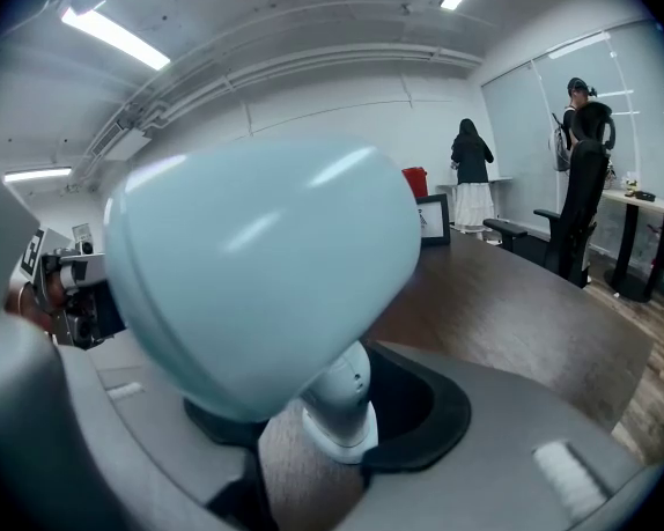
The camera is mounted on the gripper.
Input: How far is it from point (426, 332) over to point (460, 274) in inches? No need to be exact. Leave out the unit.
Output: 6
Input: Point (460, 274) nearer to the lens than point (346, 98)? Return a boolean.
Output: true
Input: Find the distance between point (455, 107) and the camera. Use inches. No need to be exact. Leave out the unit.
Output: 73
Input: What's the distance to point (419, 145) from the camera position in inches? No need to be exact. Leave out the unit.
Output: 85
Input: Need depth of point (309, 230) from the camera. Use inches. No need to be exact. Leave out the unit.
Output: 2
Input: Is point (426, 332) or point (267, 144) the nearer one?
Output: point (267, 144)
